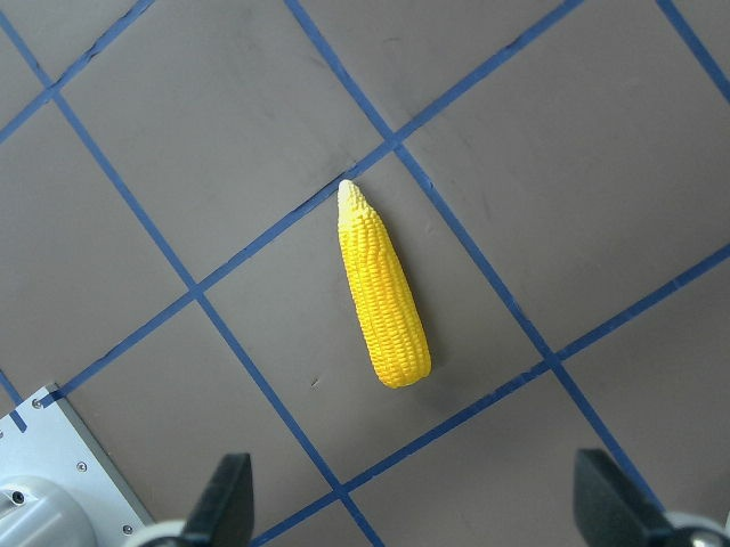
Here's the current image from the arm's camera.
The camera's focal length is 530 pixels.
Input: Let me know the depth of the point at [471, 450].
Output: 490 millimeters
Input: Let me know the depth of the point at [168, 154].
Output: 503 millimeters
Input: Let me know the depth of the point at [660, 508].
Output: 469 millimeters
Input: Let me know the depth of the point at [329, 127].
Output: 477 millimeters
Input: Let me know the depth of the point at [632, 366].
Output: 459 millimeters
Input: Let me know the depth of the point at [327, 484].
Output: 516 millimeters
